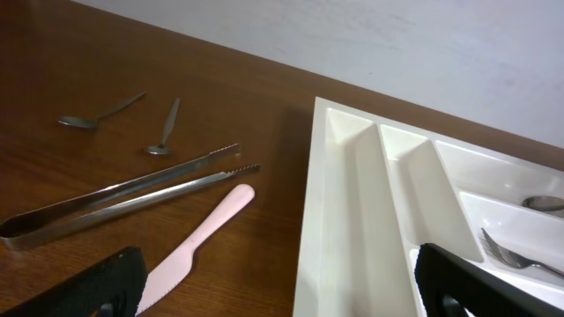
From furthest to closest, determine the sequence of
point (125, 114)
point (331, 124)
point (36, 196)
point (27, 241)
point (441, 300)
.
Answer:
1. point (331, 124)
2. point (125, 114)
3. point (36, 196)
4. point (27, 241)
5. point (441, 300)

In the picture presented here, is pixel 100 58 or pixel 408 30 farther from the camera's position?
pixel 408 30

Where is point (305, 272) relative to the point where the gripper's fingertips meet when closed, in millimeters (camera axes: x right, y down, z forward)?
(16, 44, 100)

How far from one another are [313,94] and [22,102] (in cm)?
40.9

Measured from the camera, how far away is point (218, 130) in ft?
1.235

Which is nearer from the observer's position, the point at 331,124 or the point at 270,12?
the point at 331,124

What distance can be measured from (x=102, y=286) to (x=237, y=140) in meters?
0.304

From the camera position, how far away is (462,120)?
0.608 m

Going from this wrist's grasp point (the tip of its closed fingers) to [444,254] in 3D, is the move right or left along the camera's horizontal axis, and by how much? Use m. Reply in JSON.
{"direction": "right", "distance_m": 0.047}

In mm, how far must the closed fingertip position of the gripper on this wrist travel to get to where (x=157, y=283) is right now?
165

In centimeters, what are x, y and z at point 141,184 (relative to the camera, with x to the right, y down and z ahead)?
(-14.1, 2.5, 28.2)

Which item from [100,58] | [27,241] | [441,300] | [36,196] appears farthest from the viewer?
[100,58]

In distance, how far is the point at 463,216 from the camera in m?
0.289

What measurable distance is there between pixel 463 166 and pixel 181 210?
0.393m

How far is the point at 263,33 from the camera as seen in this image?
560 millimetres

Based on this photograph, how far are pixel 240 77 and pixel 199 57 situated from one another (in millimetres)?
89

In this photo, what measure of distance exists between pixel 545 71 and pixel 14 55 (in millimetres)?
878

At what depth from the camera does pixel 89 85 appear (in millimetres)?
378

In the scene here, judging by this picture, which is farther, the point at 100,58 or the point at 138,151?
the point at 100,58

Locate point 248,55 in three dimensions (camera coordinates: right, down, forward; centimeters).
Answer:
(-7.1, -20.8, 57.6)

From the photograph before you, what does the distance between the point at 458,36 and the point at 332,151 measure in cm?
35.2

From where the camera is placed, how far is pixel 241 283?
0.237m

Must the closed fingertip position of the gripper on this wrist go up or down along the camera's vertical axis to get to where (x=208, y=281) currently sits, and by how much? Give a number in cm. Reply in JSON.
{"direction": "down", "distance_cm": 6.5}

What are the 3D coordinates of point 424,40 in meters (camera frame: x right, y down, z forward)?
(0.265, -0.224, 0.532)

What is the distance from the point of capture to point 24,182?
0.833 ft

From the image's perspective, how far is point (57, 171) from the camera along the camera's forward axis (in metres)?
0.271

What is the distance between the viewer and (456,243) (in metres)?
0.283
